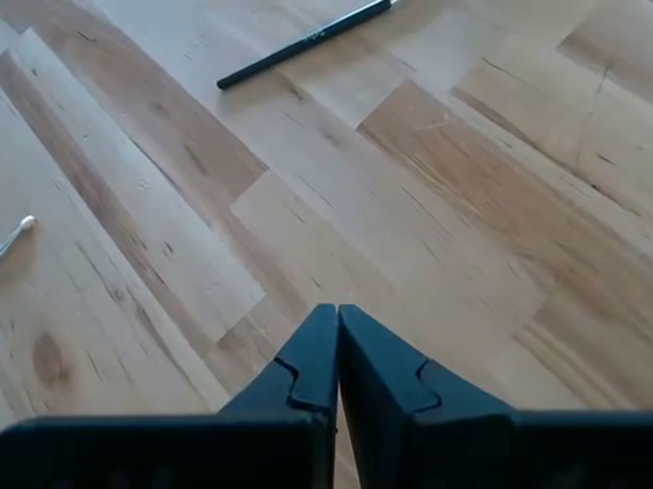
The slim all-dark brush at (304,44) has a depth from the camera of 24.2 centimetres.
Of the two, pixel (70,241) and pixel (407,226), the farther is pixel (70,241).
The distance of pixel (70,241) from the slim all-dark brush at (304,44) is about 17.1 centimetres.
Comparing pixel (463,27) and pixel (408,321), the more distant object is pixel (463,27).
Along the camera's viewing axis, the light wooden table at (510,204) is 19.6 centimetres out.
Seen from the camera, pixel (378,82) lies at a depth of 22.9 centimetres.
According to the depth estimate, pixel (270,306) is 20.3 centimetres from the camera.
